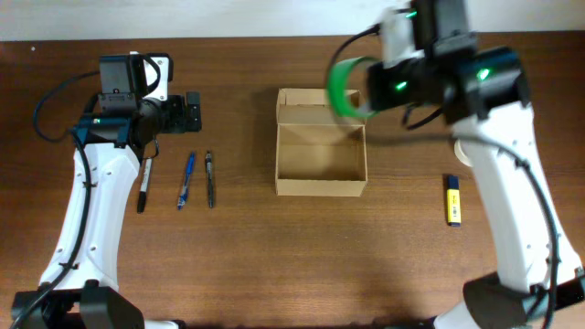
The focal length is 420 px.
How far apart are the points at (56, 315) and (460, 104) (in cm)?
48.6
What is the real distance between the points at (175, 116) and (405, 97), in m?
0.372
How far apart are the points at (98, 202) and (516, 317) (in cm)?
45.4
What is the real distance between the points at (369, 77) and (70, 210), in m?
0.413
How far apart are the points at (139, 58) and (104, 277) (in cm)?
31.2
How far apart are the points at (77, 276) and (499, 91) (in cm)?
46.2
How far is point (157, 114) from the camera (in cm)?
64.6
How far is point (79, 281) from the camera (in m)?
0.413
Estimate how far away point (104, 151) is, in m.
0.499
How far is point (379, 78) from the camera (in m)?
0.586
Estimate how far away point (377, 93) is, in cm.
58.9
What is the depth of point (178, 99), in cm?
68.8
